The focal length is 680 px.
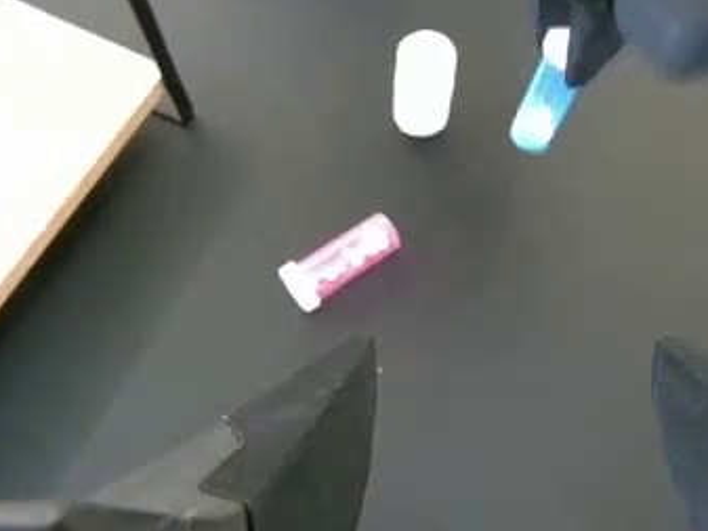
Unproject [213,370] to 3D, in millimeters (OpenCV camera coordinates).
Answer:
(-70, 54, 366)

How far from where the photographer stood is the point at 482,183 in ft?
1.310

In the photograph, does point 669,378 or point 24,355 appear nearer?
point 669,378

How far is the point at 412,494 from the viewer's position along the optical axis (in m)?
0.339

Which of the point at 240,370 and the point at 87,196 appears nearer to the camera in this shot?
the point at 240,370

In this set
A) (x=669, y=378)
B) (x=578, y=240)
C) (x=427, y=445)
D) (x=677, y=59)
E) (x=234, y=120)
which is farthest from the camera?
(x=234, y=120)

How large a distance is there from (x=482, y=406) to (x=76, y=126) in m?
0.254

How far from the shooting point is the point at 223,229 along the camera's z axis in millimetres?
394

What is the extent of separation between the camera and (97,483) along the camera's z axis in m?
0.348

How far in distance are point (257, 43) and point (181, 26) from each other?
49mm

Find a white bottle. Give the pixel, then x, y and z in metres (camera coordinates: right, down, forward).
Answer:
[425,80], at (0.039, -0.100, 0.364)

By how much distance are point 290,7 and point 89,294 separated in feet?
0.719

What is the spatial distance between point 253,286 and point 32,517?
0.345 m

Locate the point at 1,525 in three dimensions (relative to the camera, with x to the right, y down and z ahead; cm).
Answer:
(-1.8, 1.4, 3.9)

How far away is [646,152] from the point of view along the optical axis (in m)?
0.404

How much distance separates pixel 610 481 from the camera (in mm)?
336

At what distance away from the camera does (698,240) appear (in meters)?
0.382

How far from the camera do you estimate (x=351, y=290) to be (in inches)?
14.87
